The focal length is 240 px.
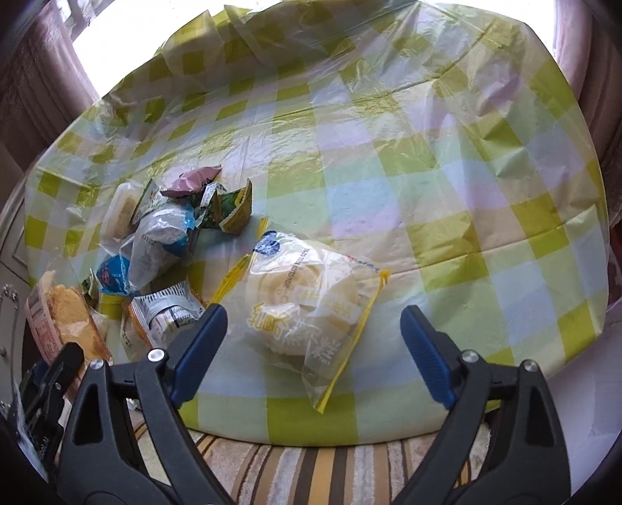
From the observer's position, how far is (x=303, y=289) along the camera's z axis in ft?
0.393

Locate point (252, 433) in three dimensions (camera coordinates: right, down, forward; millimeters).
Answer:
(-41, 127, 117)

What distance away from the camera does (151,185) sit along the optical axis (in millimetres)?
220

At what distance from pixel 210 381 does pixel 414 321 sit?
0.144 m

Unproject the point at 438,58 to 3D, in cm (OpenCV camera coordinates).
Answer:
(18.1, -26.7, 23.4)

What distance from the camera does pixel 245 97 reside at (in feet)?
1.244

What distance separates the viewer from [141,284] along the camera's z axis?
0.158 m

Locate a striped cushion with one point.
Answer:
(311, 466)

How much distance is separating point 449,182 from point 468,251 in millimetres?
70

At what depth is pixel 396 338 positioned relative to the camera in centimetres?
13.6

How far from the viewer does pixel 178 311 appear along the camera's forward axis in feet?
0.477

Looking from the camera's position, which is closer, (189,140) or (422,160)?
(422,160)

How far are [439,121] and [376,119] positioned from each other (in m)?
0.077

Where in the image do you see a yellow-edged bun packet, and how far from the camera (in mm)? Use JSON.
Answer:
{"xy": [311, 295], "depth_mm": 116}

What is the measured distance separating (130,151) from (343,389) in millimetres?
581

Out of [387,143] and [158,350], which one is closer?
[158,350]

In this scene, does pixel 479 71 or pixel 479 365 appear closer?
pixel 479 365

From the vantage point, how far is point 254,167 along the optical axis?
248 millimetres

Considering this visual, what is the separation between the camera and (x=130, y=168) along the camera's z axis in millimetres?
356
